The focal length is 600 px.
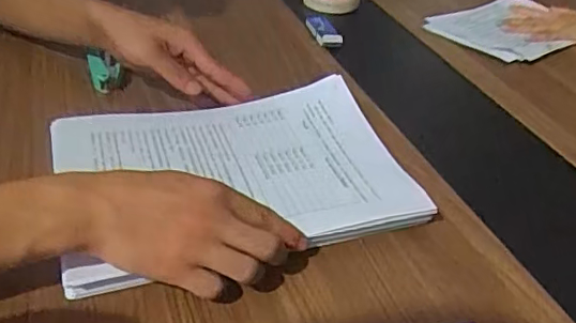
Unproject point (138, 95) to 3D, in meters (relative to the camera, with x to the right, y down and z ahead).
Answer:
(-0.176, -0.078, 0.710)

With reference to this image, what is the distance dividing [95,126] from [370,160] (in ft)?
0.87

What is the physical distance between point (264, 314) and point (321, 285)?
50 mm

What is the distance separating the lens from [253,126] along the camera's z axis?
23.92 inches

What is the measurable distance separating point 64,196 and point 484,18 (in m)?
0.74

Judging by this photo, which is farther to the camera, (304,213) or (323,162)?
(323,162)

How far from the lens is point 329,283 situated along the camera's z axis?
45.3cm

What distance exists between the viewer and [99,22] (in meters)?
0.63

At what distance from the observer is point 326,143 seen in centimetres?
58.2

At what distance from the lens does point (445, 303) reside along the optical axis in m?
0.44

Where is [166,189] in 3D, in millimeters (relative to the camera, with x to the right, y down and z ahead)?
(-86, 20, 425)

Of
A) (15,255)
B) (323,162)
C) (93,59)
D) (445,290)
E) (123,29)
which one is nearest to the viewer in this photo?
(15,255)

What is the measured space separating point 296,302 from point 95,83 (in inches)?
16.04

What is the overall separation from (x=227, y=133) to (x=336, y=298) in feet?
0.69

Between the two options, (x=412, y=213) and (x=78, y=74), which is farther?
(x=78, y=74)

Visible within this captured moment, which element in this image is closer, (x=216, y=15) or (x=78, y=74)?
(x=78, y=74)

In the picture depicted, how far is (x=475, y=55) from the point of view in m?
0.86

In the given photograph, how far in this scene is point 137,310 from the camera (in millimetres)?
428

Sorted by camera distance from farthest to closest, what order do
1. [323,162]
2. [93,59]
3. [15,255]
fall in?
1. [93,59]
2. [323,162]
3. [15,255]

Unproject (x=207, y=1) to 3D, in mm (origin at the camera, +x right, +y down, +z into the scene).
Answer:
(-124, -246, 925)

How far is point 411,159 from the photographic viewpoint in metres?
0.60

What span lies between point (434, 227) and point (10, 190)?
329 millimetres

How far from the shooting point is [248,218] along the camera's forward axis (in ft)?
1.43
